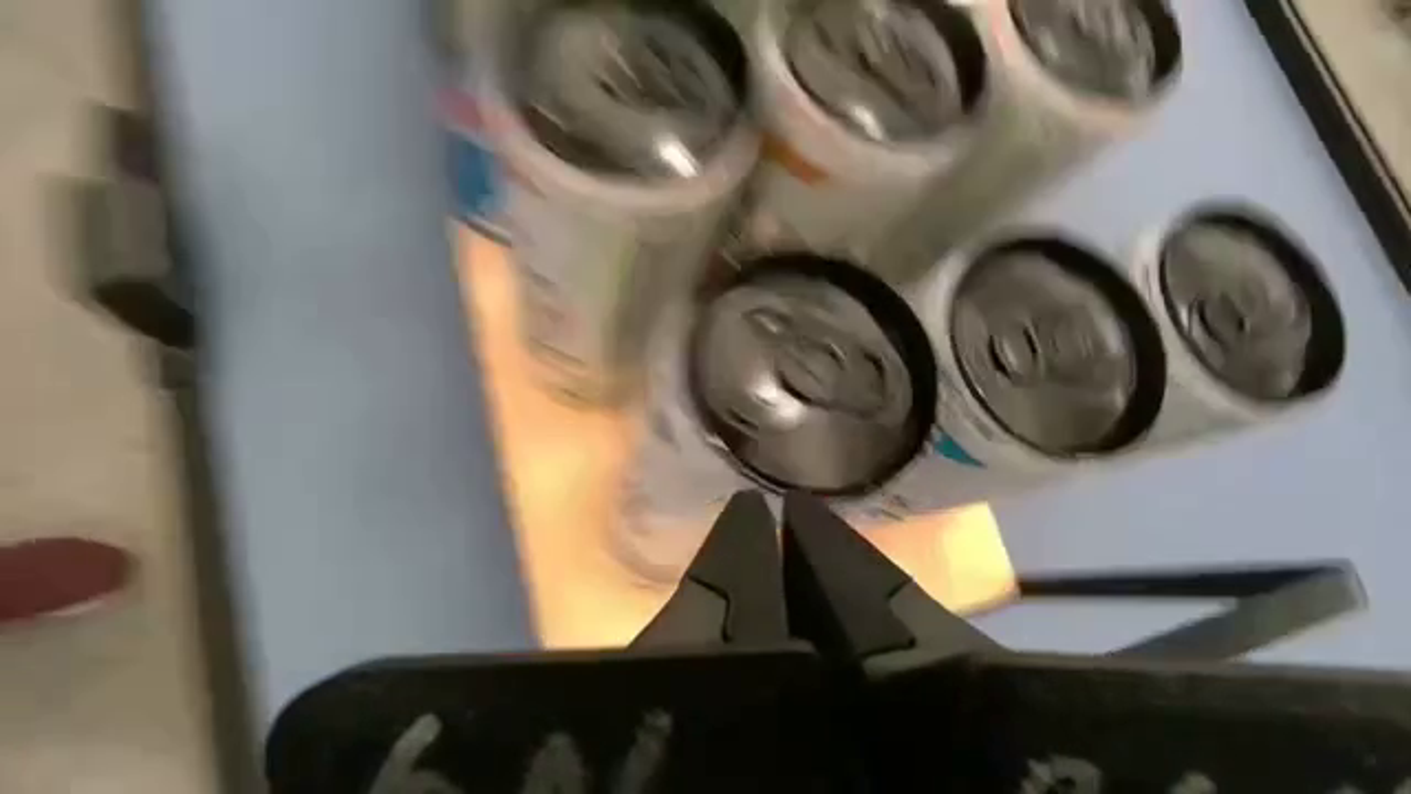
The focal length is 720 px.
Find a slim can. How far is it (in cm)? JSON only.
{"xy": [614, 98], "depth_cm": 14.8}
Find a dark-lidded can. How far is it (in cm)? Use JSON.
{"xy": [1050, 353], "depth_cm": 15.8}
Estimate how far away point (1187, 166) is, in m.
0.492
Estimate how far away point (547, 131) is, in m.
0.142
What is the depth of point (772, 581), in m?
0.075
